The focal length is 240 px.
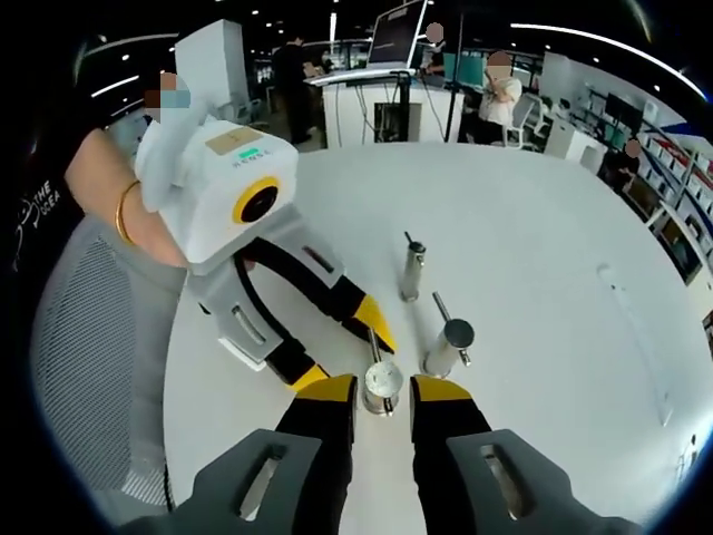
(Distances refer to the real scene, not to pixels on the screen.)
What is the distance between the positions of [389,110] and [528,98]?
147.0 centimetres

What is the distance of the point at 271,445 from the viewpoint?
2.03 inches

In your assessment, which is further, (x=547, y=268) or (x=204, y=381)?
(x=547, y=268)

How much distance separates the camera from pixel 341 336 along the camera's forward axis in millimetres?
193

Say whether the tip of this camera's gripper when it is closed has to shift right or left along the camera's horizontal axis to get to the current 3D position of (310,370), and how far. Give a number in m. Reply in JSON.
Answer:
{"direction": "left", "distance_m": 0.039}

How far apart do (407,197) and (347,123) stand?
1712 mm

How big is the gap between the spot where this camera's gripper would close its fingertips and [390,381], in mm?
20

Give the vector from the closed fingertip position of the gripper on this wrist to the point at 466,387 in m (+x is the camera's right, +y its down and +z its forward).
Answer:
(0.072, 0.029, 0.034)

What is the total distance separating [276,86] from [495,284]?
369.3cm

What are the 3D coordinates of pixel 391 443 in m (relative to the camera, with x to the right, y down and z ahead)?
(0.015, 0.121, 0.135)

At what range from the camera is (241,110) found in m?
2.60

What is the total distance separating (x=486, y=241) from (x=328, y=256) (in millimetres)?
205

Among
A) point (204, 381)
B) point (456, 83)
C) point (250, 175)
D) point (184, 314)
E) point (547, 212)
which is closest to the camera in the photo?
point (250, 175)

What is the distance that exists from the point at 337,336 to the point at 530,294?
20.6 cm

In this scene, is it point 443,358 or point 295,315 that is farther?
point 295,315

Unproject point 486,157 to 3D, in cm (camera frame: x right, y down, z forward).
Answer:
(26.9, -26.6, 45.6)

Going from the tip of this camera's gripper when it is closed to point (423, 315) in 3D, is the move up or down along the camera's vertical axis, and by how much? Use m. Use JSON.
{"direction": "up", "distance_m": 0.023}

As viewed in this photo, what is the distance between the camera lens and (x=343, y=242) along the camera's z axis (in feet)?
0.87

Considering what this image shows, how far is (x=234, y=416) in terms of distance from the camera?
0.14 m

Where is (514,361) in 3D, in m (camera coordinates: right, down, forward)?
(0.126, 0.079, 0.169)

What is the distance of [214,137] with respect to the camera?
0.237 ft

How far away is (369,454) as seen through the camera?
0.13 meters

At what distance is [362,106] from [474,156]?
4.757 feet

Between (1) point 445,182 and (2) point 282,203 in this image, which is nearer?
(2) point 282,203

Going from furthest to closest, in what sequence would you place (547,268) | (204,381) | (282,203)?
(547,268) → (204,381) → (282,203)

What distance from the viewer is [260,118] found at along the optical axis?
303.0 centimetres

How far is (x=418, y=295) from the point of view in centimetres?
21.3
